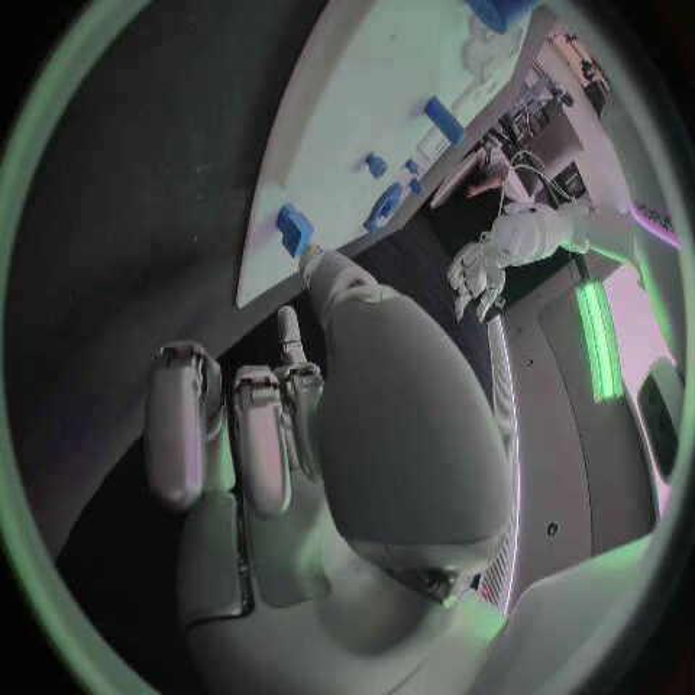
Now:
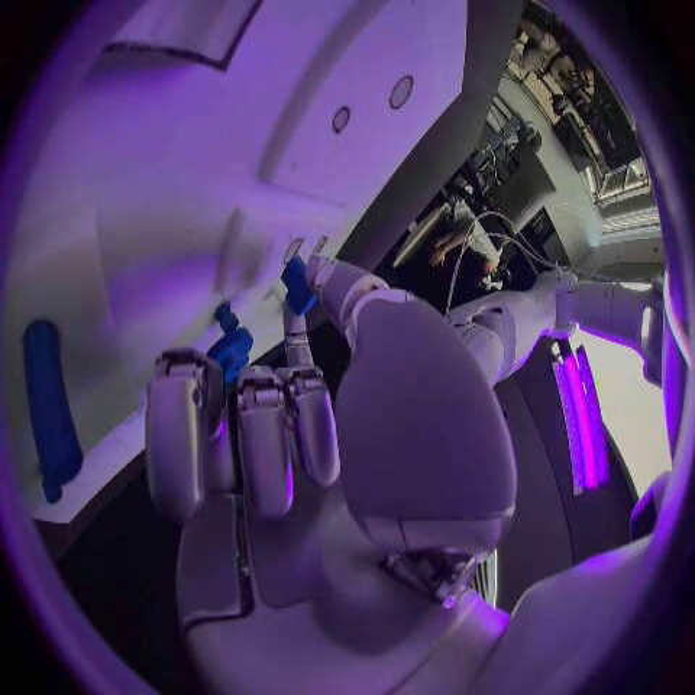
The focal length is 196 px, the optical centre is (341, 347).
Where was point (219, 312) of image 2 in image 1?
[407, 166]
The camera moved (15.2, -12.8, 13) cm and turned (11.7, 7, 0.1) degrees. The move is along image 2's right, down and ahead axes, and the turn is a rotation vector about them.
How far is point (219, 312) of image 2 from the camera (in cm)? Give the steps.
Same point in image 1: (407, 166)
Lens distortion: too large to triangulate
Depth ≈ 12.9 cm
